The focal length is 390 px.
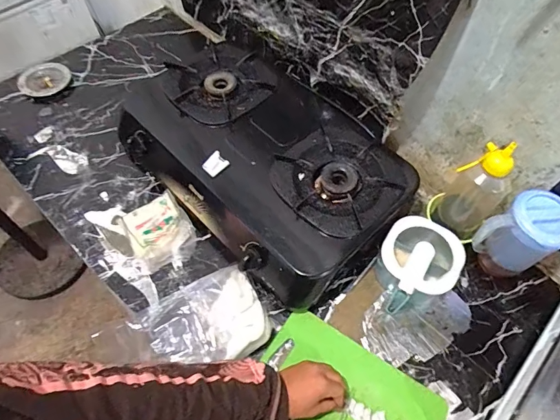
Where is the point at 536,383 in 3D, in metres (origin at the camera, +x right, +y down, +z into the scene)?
(0.372, 0.251, 0.545)

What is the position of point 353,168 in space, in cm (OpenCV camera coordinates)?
(14.6, -8.2, 76.5)

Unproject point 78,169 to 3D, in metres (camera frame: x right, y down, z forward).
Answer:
(-0.454, -0.092, 0.926)

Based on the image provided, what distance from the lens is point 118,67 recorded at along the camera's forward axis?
1129 millimetres

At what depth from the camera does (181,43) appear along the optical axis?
1.237 metres

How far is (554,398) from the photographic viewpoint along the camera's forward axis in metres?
0.528

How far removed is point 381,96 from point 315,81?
0.177m

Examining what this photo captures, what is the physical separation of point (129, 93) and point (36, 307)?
1.159 m

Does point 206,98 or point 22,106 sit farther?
point 22,106

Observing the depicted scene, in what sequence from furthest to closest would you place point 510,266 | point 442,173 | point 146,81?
point 146,81 → point 442,173 → point 510,266

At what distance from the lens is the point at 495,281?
0.753m

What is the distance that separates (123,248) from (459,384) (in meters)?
0.675

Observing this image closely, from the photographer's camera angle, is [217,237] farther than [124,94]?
No

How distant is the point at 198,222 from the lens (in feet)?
2.626

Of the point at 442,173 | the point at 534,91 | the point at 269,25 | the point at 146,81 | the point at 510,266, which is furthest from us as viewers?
the point at 146,81

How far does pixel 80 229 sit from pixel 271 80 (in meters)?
0.503

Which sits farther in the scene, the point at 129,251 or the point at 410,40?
the point at 129,251

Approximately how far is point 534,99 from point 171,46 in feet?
3.429

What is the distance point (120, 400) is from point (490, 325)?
0.625 m

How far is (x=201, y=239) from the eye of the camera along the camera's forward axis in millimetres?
809

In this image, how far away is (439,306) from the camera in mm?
723

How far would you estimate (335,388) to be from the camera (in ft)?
1.893

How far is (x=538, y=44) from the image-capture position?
51.9 cm
